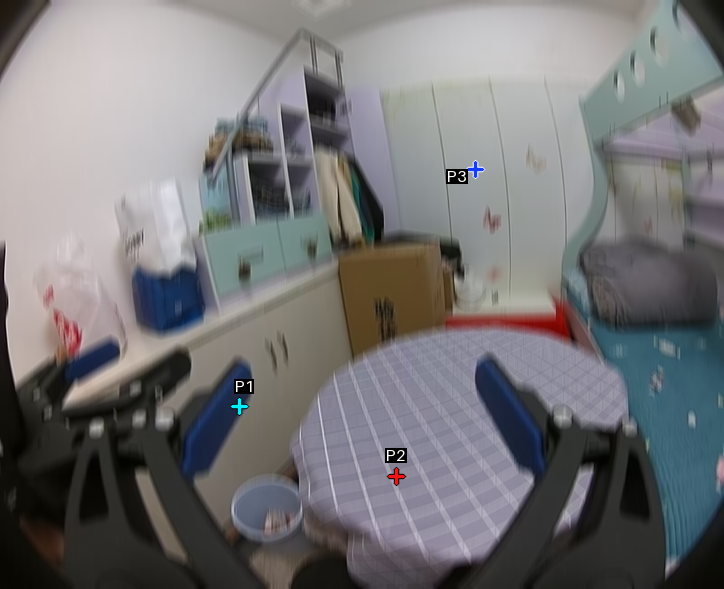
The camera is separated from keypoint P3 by 1.59 meters.
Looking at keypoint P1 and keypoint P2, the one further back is keypoint P2.
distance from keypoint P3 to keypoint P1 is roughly 1.84 meters
